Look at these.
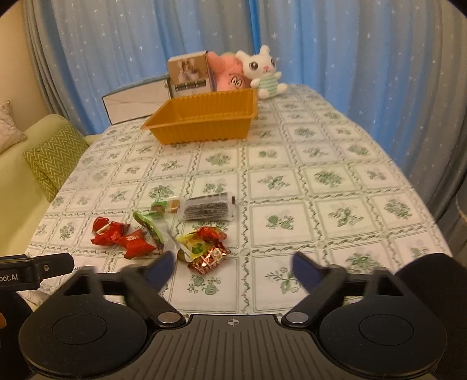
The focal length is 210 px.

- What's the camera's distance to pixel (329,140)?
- 451 mm
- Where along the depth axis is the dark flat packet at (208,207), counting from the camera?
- 321 mm
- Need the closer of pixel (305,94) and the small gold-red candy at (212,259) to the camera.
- the small gold-red candy at (212,259)
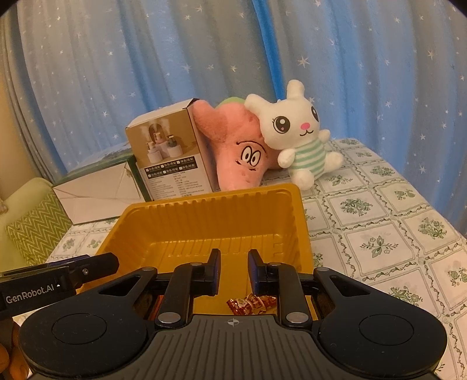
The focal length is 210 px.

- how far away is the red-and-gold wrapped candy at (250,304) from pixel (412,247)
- 228 mm
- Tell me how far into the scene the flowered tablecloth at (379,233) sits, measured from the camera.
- 255 mm
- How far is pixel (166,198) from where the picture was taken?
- 454 mm
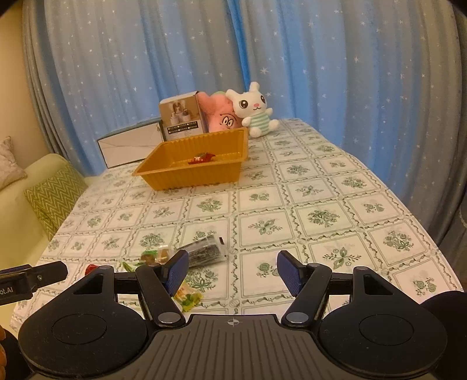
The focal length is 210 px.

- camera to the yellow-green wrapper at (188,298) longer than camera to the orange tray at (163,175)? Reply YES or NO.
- NO
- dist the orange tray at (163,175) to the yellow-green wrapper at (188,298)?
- 306 mm
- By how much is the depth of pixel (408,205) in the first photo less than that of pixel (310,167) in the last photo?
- 210 mm
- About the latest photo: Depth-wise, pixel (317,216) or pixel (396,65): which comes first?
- pixel (317,216)
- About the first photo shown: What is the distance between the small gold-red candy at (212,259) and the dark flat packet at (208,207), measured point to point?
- 86 mm
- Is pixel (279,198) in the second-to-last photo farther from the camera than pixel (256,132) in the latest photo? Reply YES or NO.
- NO
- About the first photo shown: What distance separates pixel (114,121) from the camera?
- 719 mm
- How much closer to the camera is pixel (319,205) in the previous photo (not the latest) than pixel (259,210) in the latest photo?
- 64 mm
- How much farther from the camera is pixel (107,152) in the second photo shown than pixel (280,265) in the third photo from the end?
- 245 mm
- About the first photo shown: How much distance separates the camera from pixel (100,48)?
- 857 mm
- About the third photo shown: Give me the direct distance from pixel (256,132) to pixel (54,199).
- 1230 mm
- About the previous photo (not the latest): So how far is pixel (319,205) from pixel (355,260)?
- 121 mm
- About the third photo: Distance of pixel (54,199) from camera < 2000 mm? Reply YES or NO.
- YES
